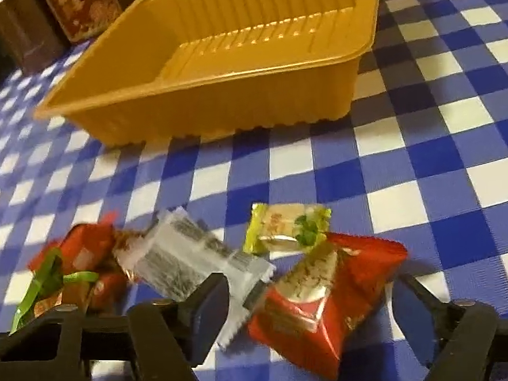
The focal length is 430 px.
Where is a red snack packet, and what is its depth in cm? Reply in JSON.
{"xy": [305, 317], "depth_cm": 15.9}
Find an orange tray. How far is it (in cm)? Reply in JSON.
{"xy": [260, 42], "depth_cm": 38.6}
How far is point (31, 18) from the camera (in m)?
0.52
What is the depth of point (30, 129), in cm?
43.5
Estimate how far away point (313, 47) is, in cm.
35.1
